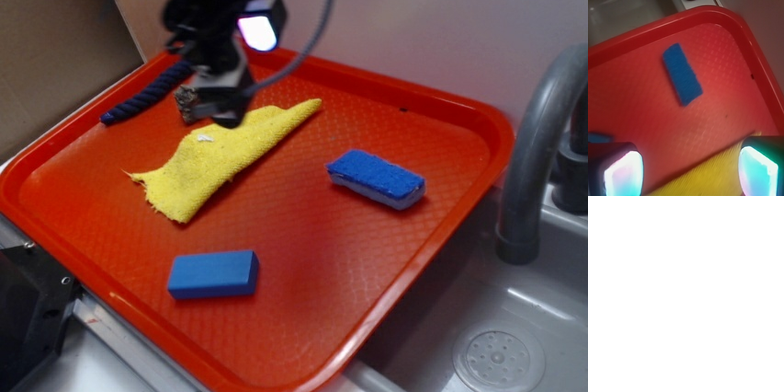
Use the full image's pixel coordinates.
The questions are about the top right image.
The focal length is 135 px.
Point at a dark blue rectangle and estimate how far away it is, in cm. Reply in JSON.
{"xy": [682, 74], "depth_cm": 17.7}
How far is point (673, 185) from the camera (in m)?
0.155
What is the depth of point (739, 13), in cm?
19.0
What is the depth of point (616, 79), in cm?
17.1
